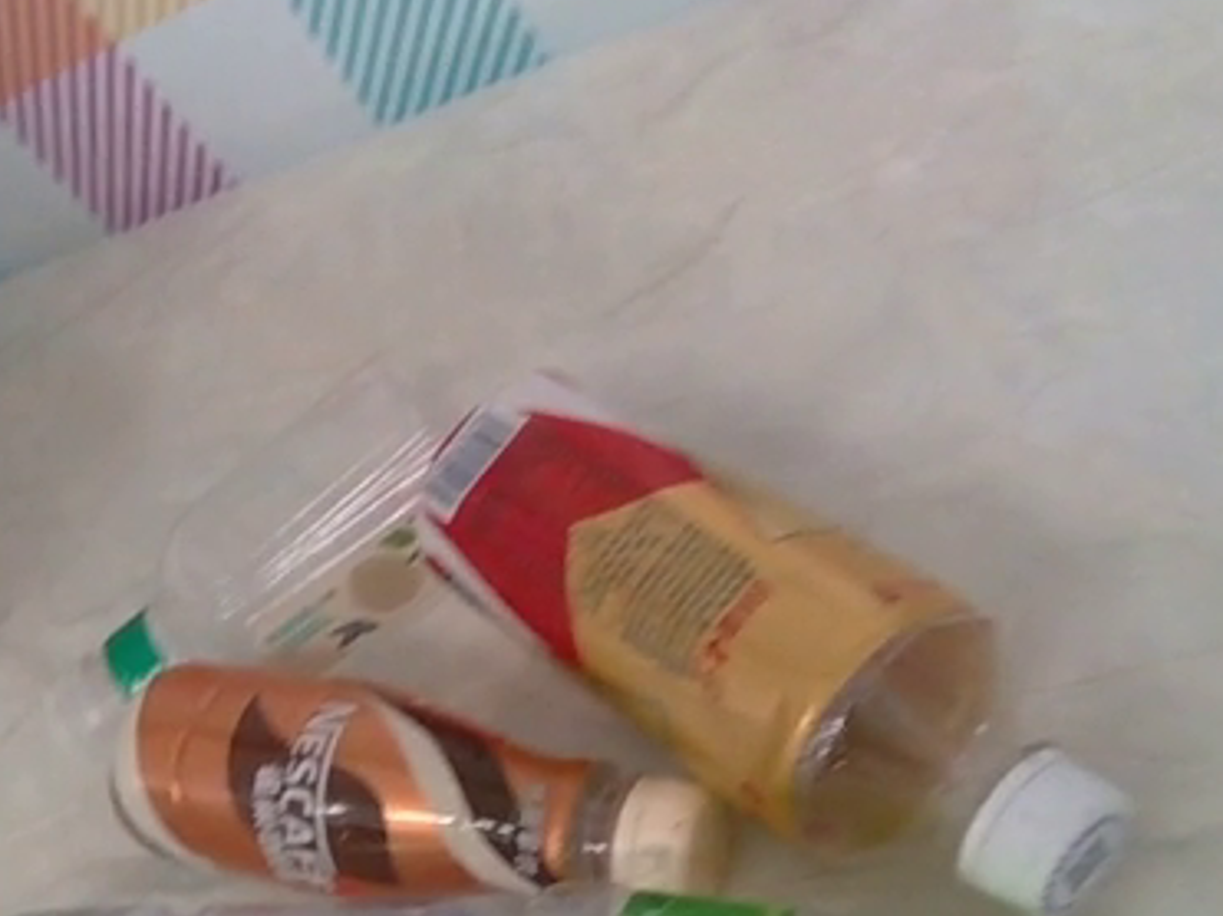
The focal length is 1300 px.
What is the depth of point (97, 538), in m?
0.533
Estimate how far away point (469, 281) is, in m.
0.485
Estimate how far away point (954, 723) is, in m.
0.268
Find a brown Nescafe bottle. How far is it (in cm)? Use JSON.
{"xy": [314, 782], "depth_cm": 32.4}
